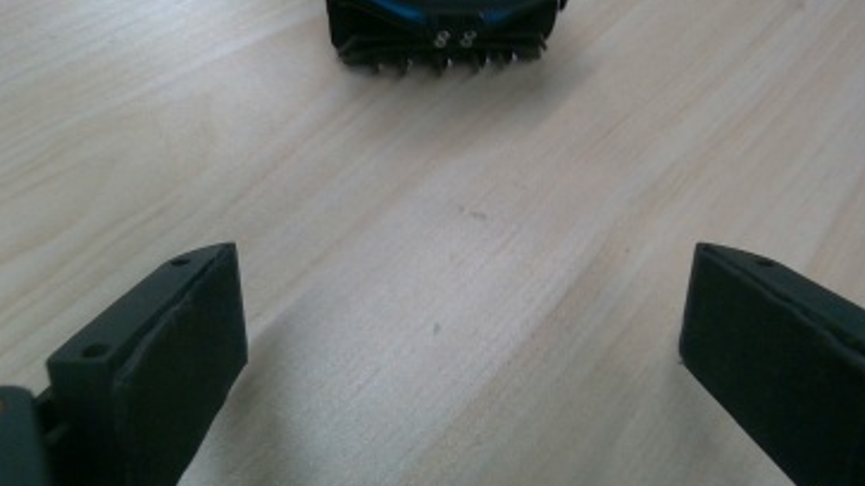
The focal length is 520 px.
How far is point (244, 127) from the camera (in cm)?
14.1
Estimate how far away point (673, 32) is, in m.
0.17
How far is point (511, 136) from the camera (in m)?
0.14
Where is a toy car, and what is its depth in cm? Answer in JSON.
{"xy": [439, 5], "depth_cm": 12.4}
